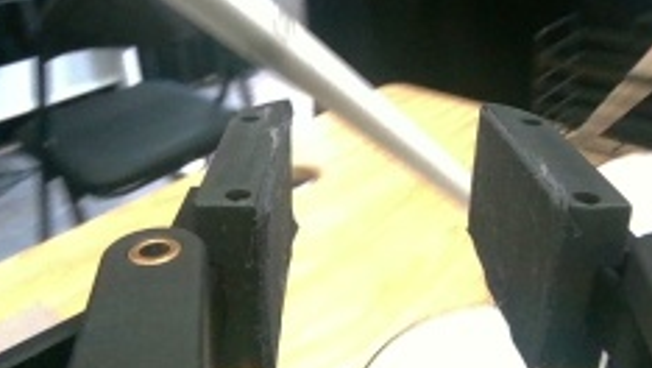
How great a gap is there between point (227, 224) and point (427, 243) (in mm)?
413

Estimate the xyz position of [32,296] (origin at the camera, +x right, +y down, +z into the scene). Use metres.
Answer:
(-0.216, 0.082, 0.451)

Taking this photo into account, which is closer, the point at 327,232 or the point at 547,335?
the point at 547,335

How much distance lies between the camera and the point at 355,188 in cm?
55.8

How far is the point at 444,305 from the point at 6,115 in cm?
171.8

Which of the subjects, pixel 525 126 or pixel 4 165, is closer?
pixel 525 126

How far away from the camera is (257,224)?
0.076 metres

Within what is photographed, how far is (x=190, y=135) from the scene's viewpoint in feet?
3.679

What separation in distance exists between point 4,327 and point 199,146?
2.330ft

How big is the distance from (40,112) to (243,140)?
98.3cm

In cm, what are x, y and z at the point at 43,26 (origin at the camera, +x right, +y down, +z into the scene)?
(-41.0, -22.9, 86.1)

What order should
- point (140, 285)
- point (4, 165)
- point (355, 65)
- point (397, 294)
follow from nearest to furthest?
point (140, 285)
point (397, 294)
point (355, 65)
point (4, 165)

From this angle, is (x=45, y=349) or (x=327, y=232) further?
(x=327, y=232)

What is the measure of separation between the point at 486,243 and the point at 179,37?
102.1cm

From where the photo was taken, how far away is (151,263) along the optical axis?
68 mm

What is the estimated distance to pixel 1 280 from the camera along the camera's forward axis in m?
0.471

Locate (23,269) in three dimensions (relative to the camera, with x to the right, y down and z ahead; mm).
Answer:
(-237, 66, 481)

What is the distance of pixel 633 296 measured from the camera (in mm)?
68

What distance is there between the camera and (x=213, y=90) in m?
2.525

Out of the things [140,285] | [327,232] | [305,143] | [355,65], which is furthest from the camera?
[355,65]

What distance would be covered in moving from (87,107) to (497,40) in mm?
1008

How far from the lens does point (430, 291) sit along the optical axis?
1.408 ft

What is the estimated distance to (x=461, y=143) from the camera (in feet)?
2.035
